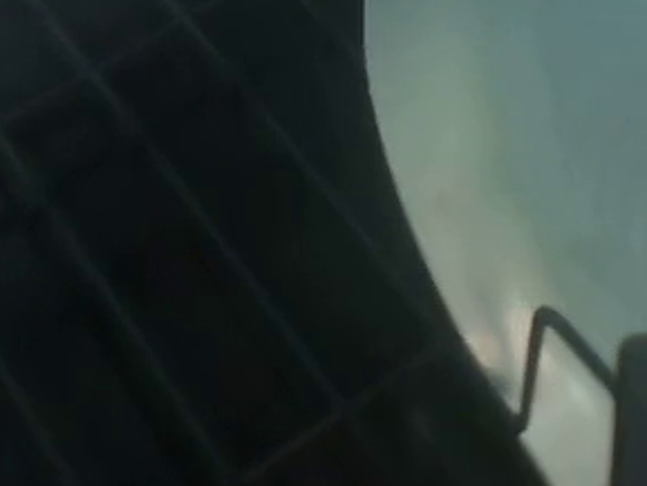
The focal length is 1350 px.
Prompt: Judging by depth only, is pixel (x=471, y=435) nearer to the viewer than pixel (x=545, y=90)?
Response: no

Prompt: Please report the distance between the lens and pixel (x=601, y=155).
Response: approx. 0.235 m

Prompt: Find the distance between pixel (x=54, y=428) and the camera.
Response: approx. 0.330 m

